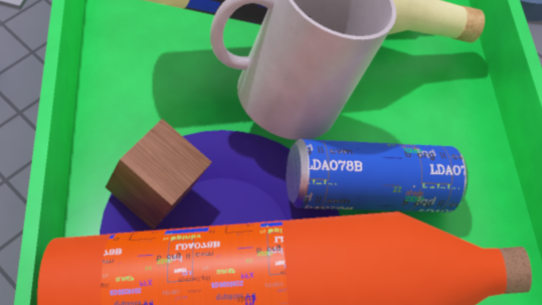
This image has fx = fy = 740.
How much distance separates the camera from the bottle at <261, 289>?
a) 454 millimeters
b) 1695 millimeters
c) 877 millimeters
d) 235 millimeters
a
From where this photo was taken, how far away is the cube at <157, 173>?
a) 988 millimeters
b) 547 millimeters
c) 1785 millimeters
b
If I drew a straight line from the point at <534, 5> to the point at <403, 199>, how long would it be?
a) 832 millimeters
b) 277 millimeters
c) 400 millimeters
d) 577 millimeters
b
